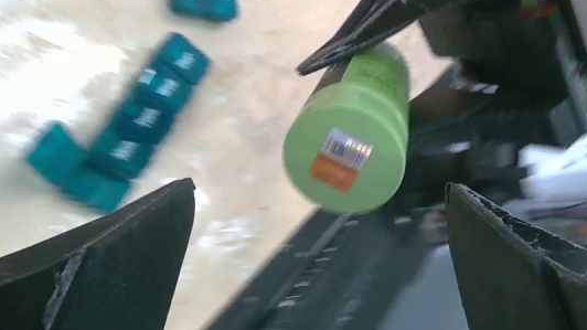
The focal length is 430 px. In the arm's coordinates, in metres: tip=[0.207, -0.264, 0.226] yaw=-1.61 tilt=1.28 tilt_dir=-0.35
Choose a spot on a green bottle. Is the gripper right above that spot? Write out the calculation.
Green bottle: pixel (345, 148)
Where the gripper would land: (95, 221)
Error right in the picture ≈ 0.015 m
Error up in the picture ≈ 0.018 m
Picture right, in the arm's axes = (cos(yaw), sin(yaw)) = (cos(-1.61), sin(-1.61)) = (-0.039, -0.999)
Picture up, in the arm's axes = (-sin(yaw), cos(yaw)) = (0.999, -0.039)
Move = error right × picture right + error up × picture up = 0.015 × (-0.039, -0.999) + 0.018 × (0.999, -0.039) = (0.017, -0.016) m
Target = tip + move = (0.207, -0.264) + (0.017, -0.016) = (0.224, -0.280) m
Distance to move = √(0.017² + (-0.016)²) = 0.023 m
Lined up (within 0.02 m)? 0.023 ≥ 0.02, so no
